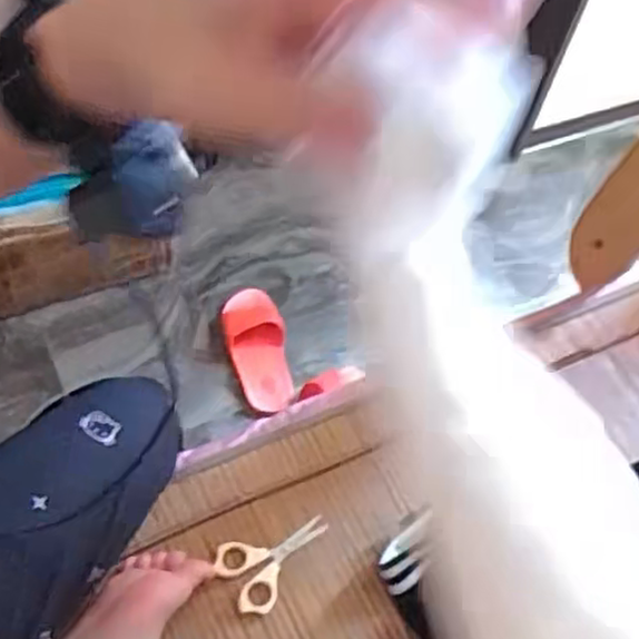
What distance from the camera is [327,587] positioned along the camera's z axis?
2.261ft

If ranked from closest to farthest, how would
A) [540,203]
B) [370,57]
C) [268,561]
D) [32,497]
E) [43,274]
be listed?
1. [370,57]
2. [32,497]
3. [268,561]
4. [43,274]
5. [540,203]

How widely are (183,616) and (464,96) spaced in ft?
1.948

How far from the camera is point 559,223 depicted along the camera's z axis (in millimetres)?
1594

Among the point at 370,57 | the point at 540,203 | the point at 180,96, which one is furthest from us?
the point at 540,203

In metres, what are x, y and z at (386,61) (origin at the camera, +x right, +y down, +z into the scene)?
(0.015, -0.057, 0.178)

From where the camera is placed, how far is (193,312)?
4.352 ft

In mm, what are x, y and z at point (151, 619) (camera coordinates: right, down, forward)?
(-139, 249, 629)

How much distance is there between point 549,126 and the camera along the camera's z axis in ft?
5.393

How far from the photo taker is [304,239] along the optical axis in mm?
1426

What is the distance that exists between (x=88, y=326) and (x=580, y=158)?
112.0 centimetres

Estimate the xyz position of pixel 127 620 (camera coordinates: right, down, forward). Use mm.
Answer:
(-159, 248, 623)

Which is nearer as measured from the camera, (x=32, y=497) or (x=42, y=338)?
(x=32, y=497)

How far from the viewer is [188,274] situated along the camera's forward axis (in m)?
1.413

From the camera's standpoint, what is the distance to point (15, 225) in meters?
1.148

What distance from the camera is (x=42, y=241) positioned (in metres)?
1.161

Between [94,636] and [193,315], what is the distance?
29.65 inches

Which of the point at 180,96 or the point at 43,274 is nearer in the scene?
the point at 180,96

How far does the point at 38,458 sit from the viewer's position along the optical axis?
639 mm

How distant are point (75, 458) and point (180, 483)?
12.2 centimetres

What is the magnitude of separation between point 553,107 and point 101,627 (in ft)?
4.648

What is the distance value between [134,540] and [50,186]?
66.6 centimetres

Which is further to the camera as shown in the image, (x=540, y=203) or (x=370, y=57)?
(x=540, y=203)
